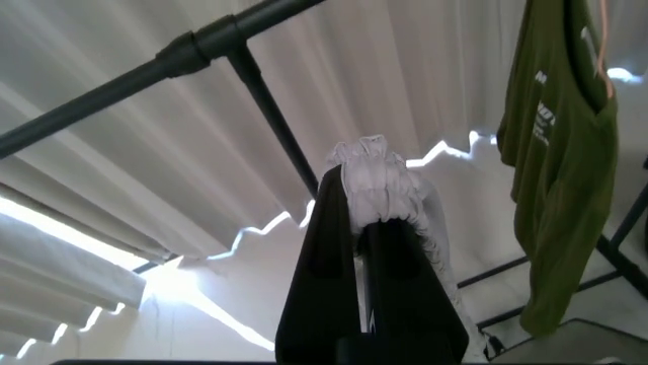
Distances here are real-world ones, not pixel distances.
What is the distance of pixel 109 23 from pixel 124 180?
0.553 m

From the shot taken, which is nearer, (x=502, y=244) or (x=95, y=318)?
(x=502, y=244)

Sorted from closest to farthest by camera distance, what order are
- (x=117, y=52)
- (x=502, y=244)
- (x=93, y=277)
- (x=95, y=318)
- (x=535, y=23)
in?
1. (x=535, y=23)
2. (x=117, y=52)
3. (x=502, y=244)
4. (x=93, y=277)
5. (x=95, y=318)

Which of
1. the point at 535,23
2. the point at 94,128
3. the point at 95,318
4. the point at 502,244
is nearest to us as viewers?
the point at 535,23

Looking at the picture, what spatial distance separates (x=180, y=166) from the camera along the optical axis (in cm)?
125.5

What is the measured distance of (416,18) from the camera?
3.451 feet

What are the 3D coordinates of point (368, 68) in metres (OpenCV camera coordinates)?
(0.160, -0.396, 1.147)

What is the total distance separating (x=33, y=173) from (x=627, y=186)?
6.754ft

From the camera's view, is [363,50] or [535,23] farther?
[363,50]

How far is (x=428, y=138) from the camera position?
147.0 cm

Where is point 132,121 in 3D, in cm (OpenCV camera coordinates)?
(-61.8, -20.0, 107.0)

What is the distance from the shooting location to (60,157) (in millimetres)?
1080

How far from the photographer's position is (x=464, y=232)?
4.183 ft

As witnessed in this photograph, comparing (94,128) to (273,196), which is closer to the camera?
(94,128)

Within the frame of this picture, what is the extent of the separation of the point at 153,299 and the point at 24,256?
0.551m

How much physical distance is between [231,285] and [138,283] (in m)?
0.509

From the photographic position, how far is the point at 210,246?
1573 millimetres

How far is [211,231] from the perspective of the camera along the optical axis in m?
1.513

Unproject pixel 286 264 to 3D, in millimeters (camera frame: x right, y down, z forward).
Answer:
(-159, 361, 1468)

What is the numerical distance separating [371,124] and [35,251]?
1416 mm

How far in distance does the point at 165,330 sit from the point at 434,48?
1615 mm

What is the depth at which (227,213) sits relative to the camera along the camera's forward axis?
1.517 meters

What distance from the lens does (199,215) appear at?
1.443 m
